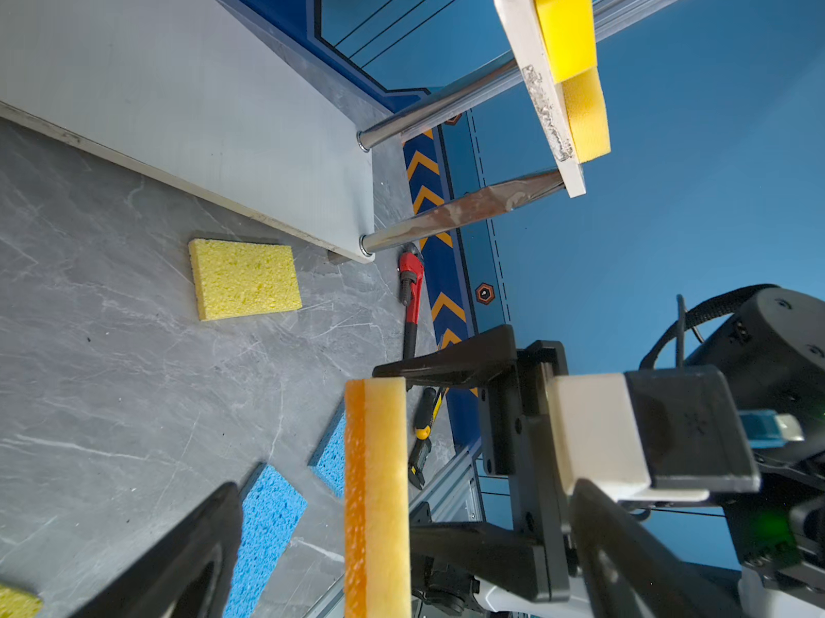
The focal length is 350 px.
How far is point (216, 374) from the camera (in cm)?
35.2
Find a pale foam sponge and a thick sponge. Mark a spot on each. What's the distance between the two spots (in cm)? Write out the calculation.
Pale foam sponge: pixel (376, 498), depth: about 11.7 cm
Thick sponge: pixel (582, 88), depth: about 28.5 cm
Offset in the image plane: about 27.5 cm
Depth offset = 28.5 - 11.7 = 16.8 cm
Distance = sqrt(offset in the image plane^2 + depth offset^2) = sqrt(27.5^2 + 16.8^2) = 32.2 cm
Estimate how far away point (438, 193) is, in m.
0.810
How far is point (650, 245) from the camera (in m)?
0.607
